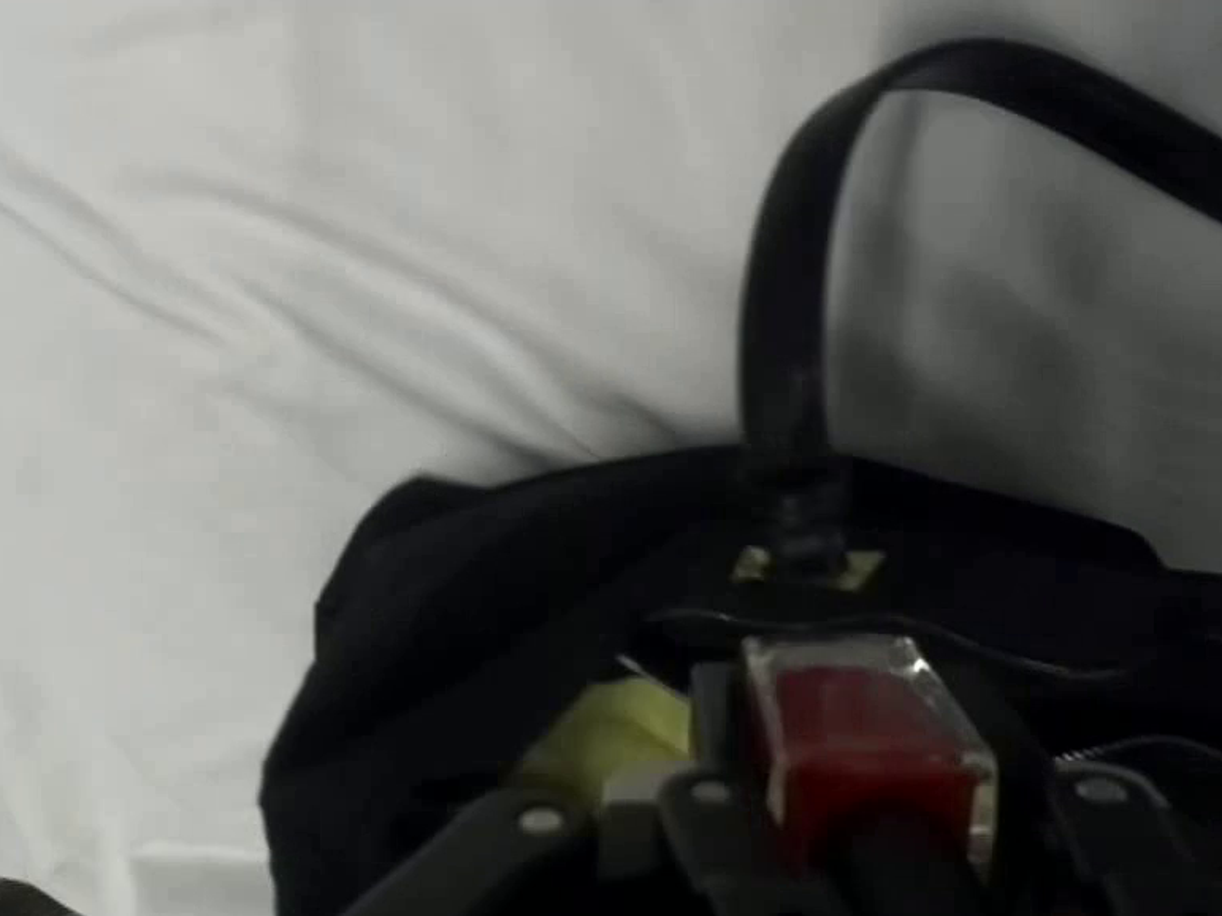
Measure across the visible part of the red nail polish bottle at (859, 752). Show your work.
Real size: about 2.6 cm
Edge pixels: (769, 759), (984, 744)
Size in the image = sqrt((984 - 769)^2 + (759 - 744)^2) = 216 px
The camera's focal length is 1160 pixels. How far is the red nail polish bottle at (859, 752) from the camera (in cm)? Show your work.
Distance from the camera = focal length * real size / size in the image = 1160 * 2.6 / 216 = 14.0 cm
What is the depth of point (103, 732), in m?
0.443
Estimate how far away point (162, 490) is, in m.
0.378
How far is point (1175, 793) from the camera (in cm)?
29.4
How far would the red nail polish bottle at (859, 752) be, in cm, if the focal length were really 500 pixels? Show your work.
Distance from the camera = focal length * real size / size in the image = 500 * 2.6 / 216 = 6.0 cm
